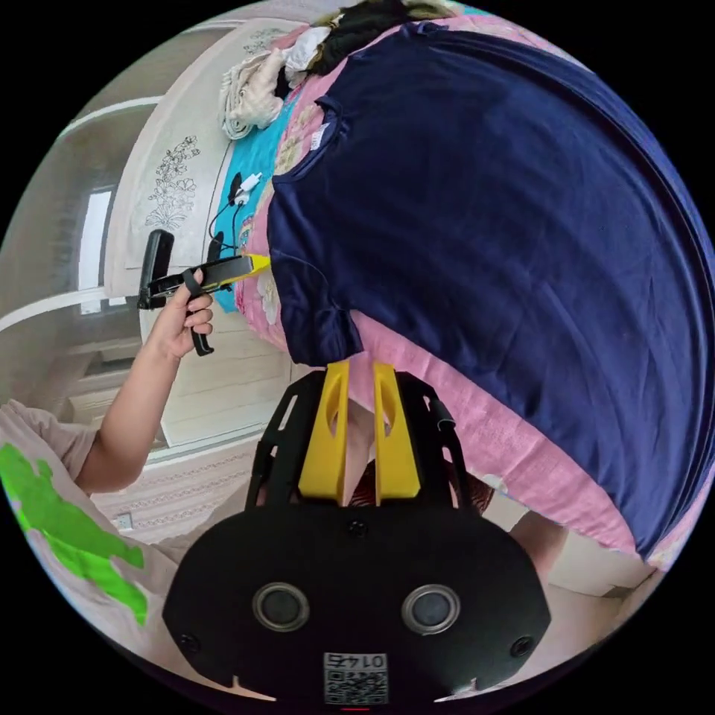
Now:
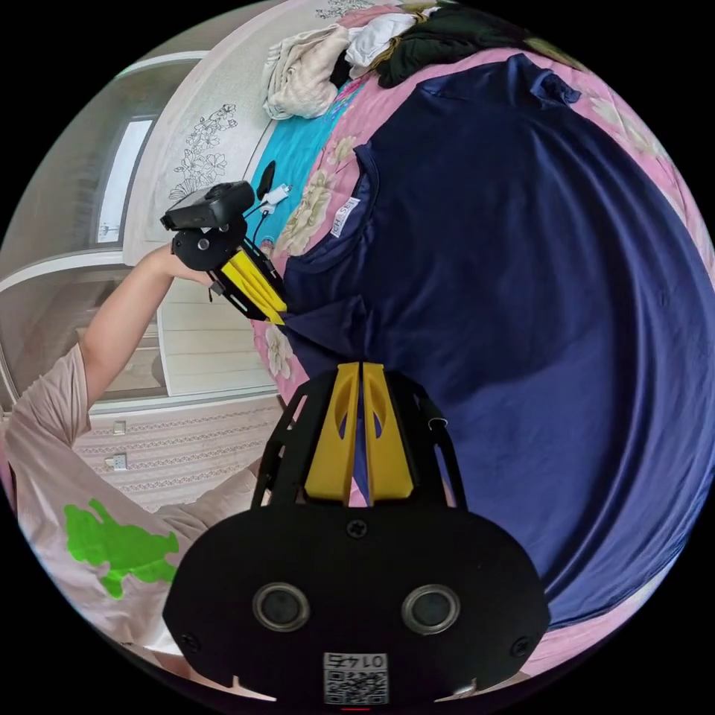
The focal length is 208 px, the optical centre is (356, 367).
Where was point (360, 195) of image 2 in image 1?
[329, 120]
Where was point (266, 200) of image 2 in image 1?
[240, 191]
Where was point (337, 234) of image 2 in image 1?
[316, 147]
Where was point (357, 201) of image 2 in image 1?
[327, 124]
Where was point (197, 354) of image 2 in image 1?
[193, 394]
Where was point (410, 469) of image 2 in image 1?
on the gripper
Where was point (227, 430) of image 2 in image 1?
[241, 473]
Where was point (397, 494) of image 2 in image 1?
on the gripper
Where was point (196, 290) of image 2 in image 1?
hidden
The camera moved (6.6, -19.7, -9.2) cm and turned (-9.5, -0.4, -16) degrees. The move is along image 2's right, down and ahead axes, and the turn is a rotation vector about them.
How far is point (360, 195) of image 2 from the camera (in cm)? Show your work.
In image 1: (329, 120)
Lens distortion: too large to triangulate
Depth by eye ≈ 21.3 cm
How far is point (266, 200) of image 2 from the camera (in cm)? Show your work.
In image 1: (240, 191)
Lens distortion: too large to triangulate
Depth by eye ≈ 41.1 cm
